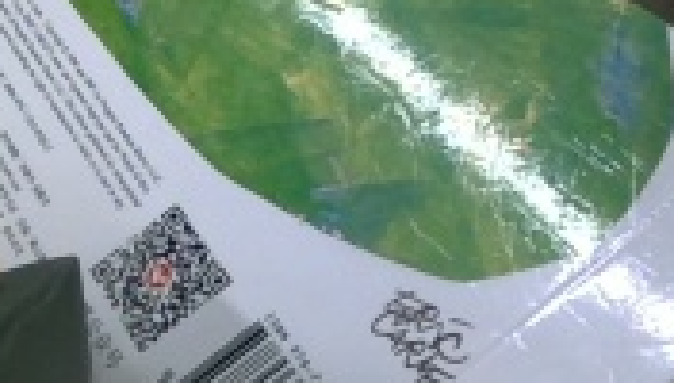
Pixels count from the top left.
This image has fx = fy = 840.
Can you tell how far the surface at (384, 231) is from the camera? Somewhere near 9.8cm.
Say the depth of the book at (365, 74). Depth: 10.9cm.
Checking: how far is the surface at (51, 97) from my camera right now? Close to 12.8cm.
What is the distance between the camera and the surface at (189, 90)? Estimated at 11.7cm.
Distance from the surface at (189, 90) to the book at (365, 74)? Roughly 2.5cm in a straight line.
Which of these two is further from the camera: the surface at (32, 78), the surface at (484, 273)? The surface at (32, 78), it's more distant.
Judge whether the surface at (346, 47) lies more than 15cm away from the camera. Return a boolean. False
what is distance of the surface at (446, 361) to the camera Approximately 8.8cm.
